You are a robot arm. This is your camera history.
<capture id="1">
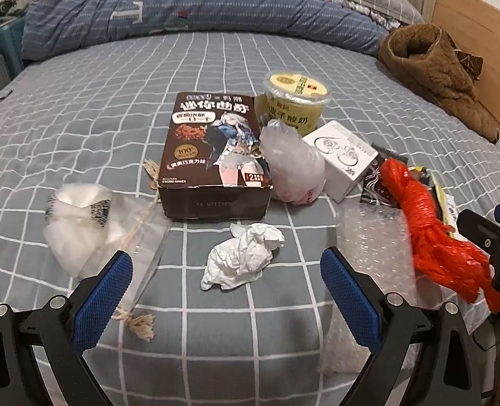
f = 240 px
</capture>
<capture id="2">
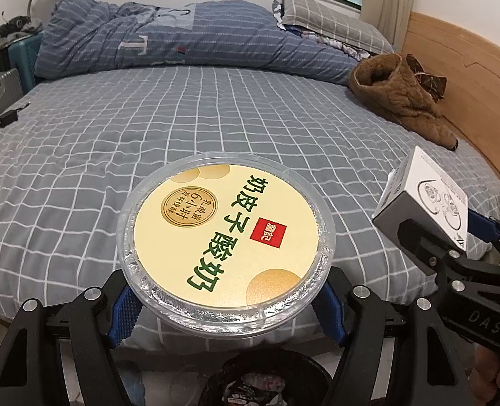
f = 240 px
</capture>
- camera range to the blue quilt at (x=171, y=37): 715 millimetres
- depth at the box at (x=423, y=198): 121 millimetres
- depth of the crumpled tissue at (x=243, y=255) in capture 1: 152 millimetres
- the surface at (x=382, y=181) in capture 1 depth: 256 millimetres
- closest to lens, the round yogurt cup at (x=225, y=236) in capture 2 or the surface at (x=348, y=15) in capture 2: The round yogurt cup at (x=225, y=236) in capture 2
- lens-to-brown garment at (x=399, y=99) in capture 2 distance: 636 millimetres
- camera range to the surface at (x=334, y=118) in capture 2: 609 millimetres
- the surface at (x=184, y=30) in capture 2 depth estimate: 712 millimetres
